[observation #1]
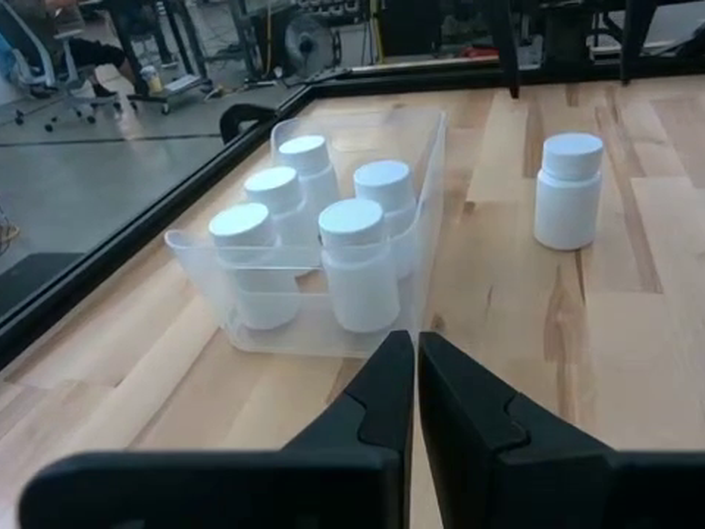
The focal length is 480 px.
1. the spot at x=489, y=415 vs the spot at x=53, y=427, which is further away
the spot at x=53, y=427
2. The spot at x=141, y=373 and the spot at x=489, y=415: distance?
26.9 cm
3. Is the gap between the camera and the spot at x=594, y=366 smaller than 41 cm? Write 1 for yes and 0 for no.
1
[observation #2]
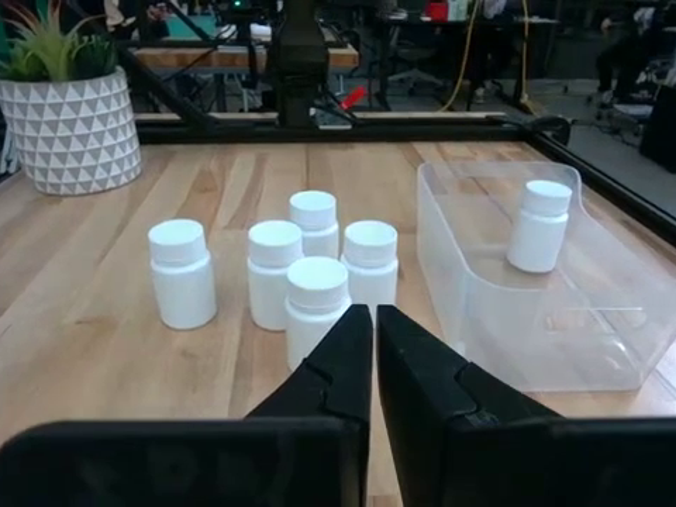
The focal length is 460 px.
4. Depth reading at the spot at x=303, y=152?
68.8 cm
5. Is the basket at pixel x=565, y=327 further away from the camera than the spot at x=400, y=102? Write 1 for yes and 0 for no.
0
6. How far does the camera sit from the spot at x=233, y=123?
73.5 cm
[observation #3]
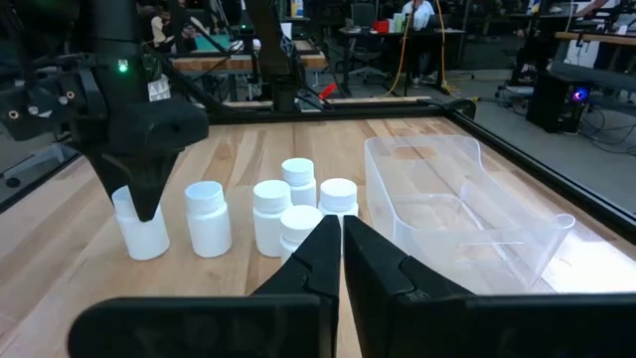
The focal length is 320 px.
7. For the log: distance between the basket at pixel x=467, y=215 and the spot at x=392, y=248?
35.6 cm
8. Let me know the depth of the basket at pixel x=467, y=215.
39.4 cm
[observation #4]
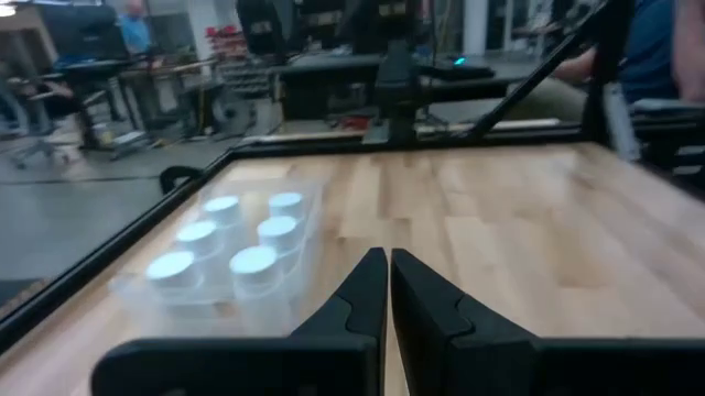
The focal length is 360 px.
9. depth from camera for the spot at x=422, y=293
7.6 cm
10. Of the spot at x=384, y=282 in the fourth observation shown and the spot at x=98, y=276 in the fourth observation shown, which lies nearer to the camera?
the spot at x=384, y=282 in the fourth observation shown
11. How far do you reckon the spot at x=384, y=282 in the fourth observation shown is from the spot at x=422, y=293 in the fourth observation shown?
1.0 cm
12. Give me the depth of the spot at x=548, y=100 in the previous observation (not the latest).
325.4 cm
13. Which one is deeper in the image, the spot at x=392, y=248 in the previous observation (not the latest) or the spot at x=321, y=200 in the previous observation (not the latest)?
the spot at x=321, y=200 in the previous observation (not the latest)
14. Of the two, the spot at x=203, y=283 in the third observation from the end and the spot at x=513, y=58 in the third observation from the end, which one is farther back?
the spot at x=513, y=58 in the third observation from the end
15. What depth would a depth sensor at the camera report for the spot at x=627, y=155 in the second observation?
348.8 cm
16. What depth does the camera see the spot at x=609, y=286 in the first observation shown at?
28.4 cm
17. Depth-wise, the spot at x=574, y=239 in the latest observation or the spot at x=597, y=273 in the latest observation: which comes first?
the spot at x=597, y=273 in the latest observation
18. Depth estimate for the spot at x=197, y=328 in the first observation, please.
31.6 cm
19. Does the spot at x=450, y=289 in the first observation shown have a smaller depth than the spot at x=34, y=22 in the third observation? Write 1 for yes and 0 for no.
0
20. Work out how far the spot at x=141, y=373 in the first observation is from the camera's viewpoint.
28.8 cm
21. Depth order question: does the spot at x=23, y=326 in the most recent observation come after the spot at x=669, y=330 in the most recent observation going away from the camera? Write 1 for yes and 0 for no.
1
